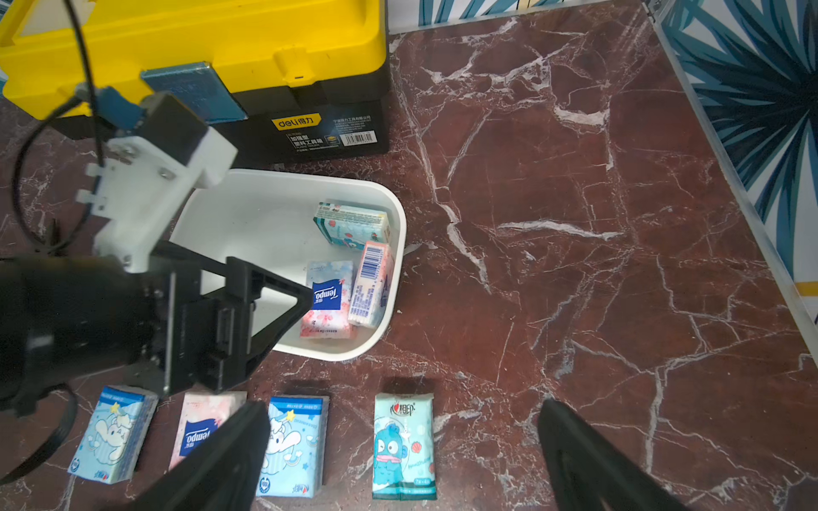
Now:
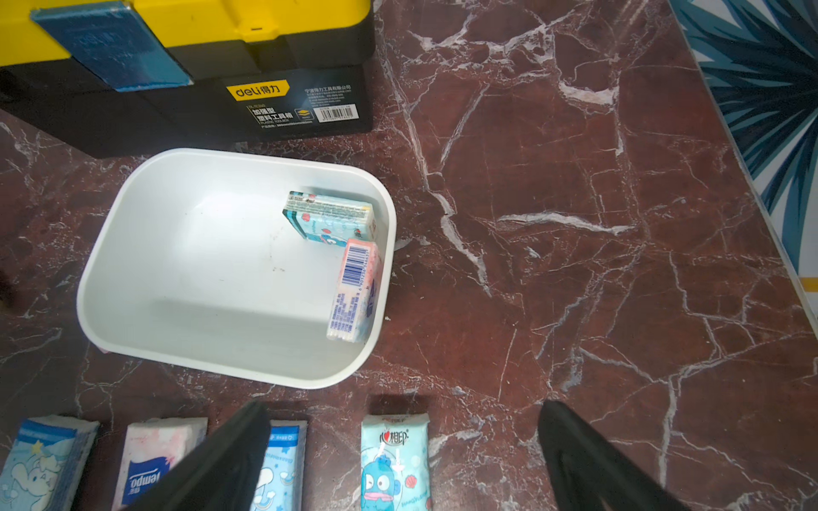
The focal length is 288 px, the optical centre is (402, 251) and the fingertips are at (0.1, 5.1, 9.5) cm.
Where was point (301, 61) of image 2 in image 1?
[331, 99]
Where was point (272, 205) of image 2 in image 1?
[304, 214]
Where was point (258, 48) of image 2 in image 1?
[299, 91]
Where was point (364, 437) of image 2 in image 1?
[377, 409]
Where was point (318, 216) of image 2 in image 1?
[342, 222]
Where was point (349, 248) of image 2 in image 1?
[366, 248]
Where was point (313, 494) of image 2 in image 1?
[333, 460]
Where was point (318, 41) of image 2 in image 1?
[345, 83]
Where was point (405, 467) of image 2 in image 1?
[411, 435]
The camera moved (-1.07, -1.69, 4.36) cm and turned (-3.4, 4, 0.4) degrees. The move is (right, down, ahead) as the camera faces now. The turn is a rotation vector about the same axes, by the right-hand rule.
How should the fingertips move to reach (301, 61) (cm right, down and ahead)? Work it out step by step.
In image 1: (331, 99)
Lens distortion: small
Corrected for the turn = (331, 99) rotated by (3.4, -4, -0.4) degrees = (305, 74)
Shift in y = 74 − 61 = 13 px
Pixels from centre = 74 − 251 = -177 px
Depth = (focal length × move down − pixels from centre × move ahead) / shift = (288 × (-1.69) − (-177) × 4.36) / 13 = (-486.72 − (-771.72)) / 13 = 285 / 13 = 21.9 cm
Right of the camera ≈ -7.6 cm
Down from the camera ≈ -13.5 cm
Offset = (right, down, depth) − fingertips = (-7.6, -13.5, 21.9) − (0.1, 5.1, 9.5) = (-7.7, -18.6, 12.4) cm
Would closing now pinch that exact spot? no
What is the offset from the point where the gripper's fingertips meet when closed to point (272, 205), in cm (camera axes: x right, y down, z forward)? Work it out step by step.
In image 1: (304, 214)
Lens distortion: small
Corrected for the turn = (304, 214) rotated by (3.4, -4, -0.4) degrees = (280, 196)
Shift in y = 196 − 205 = -9 px, too small to triangulate
Estimated depth ≈ 30.4 cm
Right of the camera ≈ -13.7 cm
Down from the camera ≈ -4.5 cm
Offset = (right, down, depth) − fingertips = (-13.7, -4.5, 30.4) − (0.1, 5.1, 9.5) = (-13.8, -9.6, 20.9) cm
Would closing now pinch that exact spot? no
